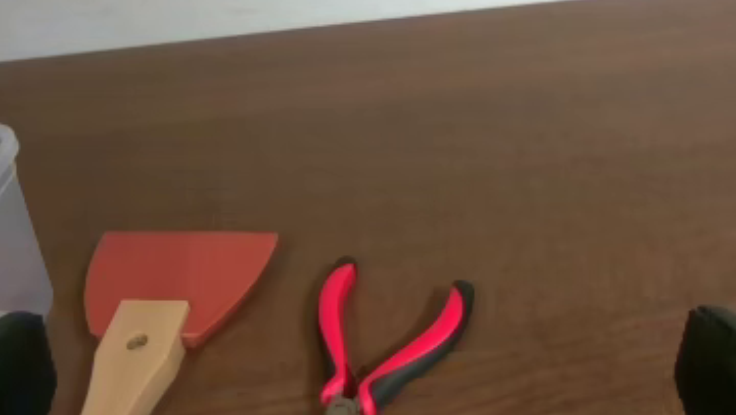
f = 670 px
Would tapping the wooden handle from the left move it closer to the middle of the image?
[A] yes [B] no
A
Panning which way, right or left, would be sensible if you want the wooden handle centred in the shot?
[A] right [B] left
B
